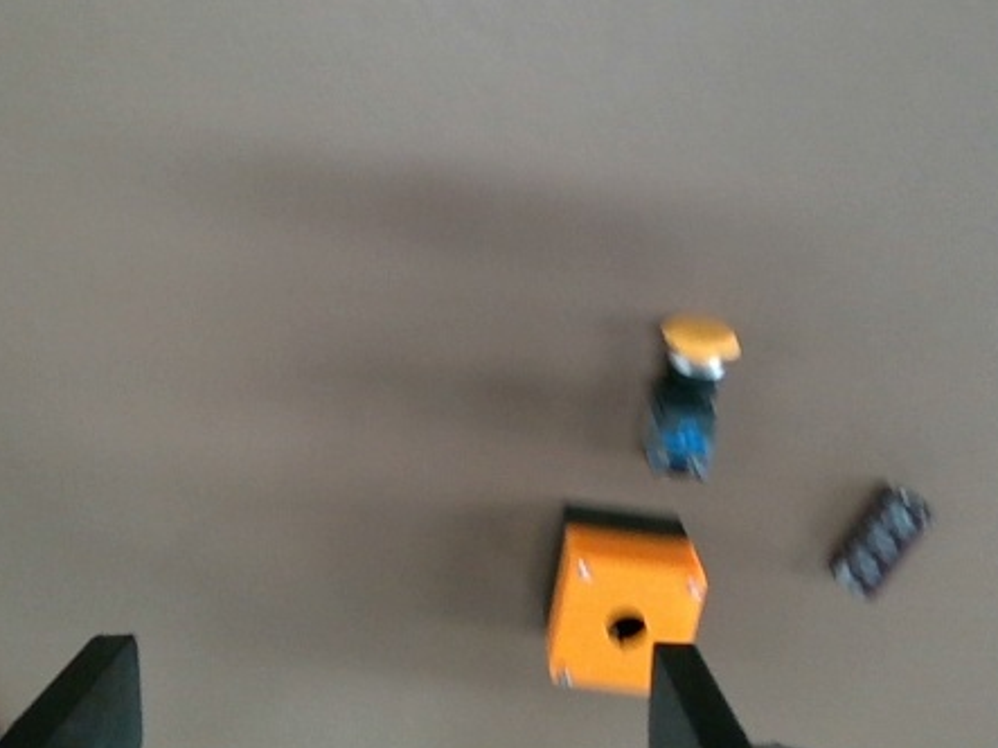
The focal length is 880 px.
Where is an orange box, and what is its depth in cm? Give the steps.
Pixel: (627, 604)
Endpoints: (615, 691), (638, 517)
Apparent size = √((638 - 615)² + (691 - 517)²) = 176 px
Actual size ≈ 9.6 cm
Distance = focal length × actual size / apparent size = 880 × 9.6 / 176 = 48.0 cm
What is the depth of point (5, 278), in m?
0.479
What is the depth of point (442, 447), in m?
0.502
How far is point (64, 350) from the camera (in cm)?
49.1
